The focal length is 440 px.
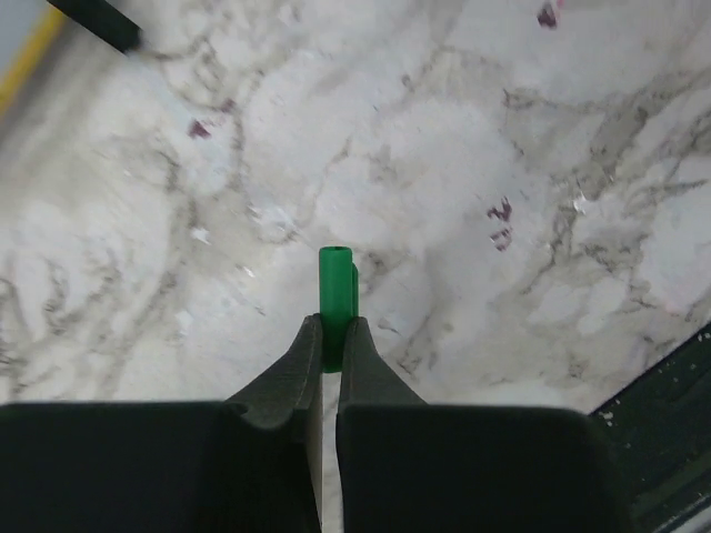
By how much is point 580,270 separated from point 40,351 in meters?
0.255

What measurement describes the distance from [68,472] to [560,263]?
0.186 m

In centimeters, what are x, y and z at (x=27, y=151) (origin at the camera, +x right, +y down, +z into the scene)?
(-15.4, -5.6, 20.0)

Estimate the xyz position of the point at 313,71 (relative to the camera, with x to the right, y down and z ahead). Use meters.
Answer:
(-0.019, -0.085, 0.183)

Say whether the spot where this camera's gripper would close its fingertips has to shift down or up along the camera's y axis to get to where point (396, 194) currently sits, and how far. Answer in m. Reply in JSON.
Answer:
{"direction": "up", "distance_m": 0.052}

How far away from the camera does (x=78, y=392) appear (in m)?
0.212

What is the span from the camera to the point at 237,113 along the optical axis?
0.618 feet

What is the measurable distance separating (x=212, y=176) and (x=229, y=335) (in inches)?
2.87

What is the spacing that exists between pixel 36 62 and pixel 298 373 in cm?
18.0

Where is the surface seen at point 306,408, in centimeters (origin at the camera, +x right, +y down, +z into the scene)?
(-0.9, 2.3, 7.3)

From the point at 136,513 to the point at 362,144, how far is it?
0.171 metres

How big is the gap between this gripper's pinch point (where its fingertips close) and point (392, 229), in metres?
0.058

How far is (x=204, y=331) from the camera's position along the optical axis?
202mm

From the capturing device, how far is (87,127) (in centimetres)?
19.5

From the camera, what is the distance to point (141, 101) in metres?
0.191

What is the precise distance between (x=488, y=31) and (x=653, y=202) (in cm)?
9.7

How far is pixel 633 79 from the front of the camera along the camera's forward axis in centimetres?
17.2

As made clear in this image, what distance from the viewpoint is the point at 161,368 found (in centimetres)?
20.7

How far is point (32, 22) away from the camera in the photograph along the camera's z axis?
0.539 ft

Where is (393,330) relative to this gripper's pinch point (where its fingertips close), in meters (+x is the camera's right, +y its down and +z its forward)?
(0.022, 0.007, 0.045)

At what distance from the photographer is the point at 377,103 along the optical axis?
0.182 metres

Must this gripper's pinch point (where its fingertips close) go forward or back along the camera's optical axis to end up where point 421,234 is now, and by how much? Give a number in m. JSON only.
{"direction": "forward", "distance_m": 0.038}
